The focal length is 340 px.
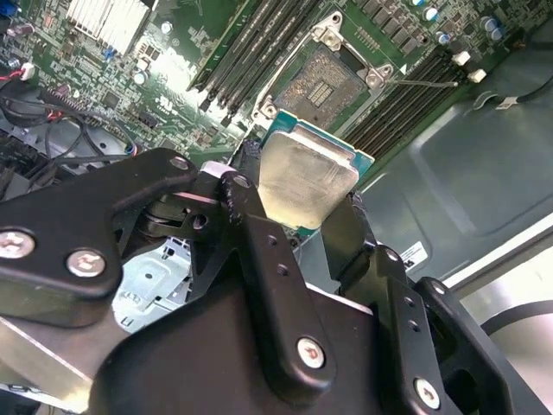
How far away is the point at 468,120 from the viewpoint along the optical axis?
0.264 metres

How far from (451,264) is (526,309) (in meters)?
0.182

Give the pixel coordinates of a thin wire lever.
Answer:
[423, 84]

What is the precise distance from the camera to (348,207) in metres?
0.145

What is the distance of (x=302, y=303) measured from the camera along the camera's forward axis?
0.237 ft

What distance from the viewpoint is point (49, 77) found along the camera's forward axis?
0.274 m

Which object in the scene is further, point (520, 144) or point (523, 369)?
point (523, 369)

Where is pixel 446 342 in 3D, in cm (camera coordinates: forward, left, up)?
(9.9, -5.0, -4.0)

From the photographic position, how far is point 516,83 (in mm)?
239

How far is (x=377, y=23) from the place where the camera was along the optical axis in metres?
0.246

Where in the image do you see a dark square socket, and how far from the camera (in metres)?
(324, 82), 0.269 metres

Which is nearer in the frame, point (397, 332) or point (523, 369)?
point (397, 332)

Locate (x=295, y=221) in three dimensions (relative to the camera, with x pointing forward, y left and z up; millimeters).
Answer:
(160, -10, -7)

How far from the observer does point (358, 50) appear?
25.7cm

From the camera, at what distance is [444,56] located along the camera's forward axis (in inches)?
9.74

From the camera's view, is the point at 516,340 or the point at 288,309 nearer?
the point at 288,309

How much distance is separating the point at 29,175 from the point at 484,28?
1.131 feet

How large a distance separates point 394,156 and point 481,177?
0.313ft

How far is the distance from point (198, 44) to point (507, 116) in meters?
0.228
